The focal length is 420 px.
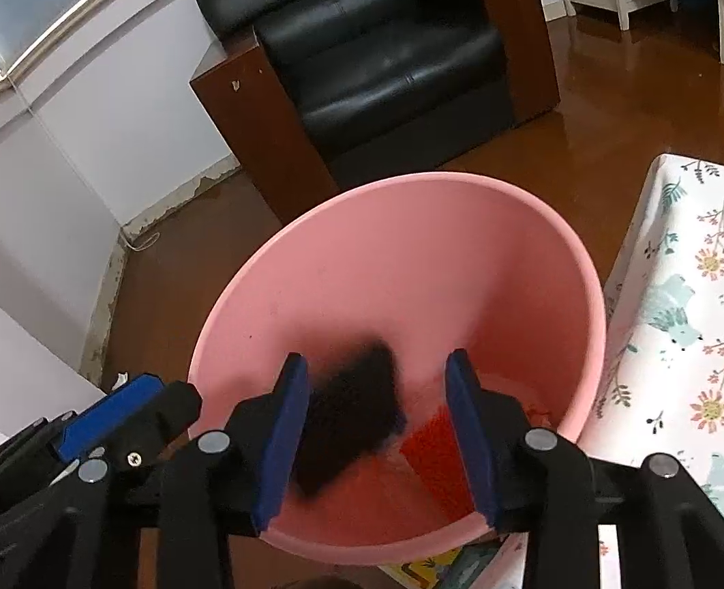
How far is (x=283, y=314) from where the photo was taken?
292mm

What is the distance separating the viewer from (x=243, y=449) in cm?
8.3

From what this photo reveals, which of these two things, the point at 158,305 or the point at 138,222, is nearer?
the point at 158,305

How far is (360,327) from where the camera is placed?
33.1 centimetres

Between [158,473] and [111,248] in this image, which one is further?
[111,248]

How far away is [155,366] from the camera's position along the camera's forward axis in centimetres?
110.1

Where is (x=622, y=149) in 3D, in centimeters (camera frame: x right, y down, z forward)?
(67.7, -36.6, 89.1)

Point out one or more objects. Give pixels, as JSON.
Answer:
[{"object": "red scrap", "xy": [438, 456]}, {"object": "dark trash", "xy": [349, 415]}]

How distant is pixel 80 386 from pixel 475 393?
42.11 inches

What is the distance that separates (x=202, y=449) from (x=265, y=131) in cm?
94.3

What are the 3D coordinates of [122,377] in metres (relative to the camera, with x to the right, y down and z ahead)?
(-0.721, 0.261, 1.102)

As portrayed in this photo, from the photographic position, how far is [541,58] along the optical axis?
36.74 inches

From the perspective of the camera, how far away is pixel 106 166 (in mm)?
1503

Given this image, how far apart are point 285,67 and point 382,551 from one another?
135.2 centimetres

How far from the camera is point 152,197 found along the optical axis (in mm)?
1681

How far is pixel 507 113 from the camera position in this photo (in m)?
1.04

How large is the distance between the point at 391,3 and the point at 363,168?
61.6cm

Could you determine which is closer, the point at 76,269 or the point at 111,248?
the point at 76,269
